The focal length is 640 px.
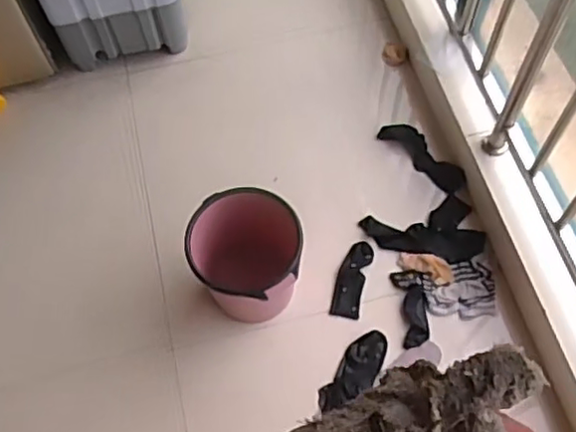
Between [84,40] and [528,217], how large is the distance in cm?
113.1

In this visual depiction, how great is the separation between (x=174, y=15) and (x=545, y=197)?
3.269ft

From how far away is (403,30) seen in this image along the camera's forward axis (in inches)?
65.06

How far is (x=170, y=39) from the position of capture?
1.658 meters

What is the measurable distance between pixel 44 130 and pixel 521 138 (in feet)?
3.740

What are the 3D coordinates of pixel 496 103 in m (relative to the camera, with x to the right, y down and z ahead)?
(0.452, -0.244, 1.370)

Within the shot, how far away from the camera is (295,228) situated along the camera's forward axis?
3.954ft

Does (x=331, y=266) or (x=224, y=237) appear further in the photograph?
(x=331, y=266)

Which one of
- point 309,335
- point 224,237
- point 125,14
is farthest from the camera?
point 125,14

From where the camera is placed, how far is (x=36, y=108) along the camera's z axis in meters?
1.620

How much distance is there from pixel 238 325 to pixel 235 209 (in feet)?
1.075

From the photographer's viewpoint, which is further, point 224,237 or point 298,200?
point 298,200

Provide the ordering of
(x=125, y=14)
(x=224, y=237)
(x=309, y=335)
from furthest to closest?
(x=125, y=14), (x=309, y=335), (x=224, y=237)

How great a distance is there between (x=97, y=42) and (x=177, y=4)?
221 mm

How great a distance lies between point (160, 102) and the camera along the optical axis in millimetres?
1637

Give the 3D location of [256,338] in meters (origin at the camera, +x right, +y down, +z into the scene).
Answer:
(-0.069, 0.266, 1.380)

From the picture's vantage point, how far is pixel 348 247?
143.0 cm

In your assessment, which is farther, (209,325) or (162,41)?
(162,41)

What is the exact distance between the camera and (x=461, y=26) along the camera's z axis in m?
1.422

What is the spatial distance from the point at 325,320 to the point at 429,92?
61.4 cm

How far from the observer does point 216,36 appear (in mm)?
1741

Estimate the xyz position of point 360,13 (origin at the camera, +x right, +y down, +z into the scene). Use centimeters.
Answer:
(23.5, -65.4, 204.0)

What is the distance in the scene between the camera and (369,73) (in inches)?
84.78
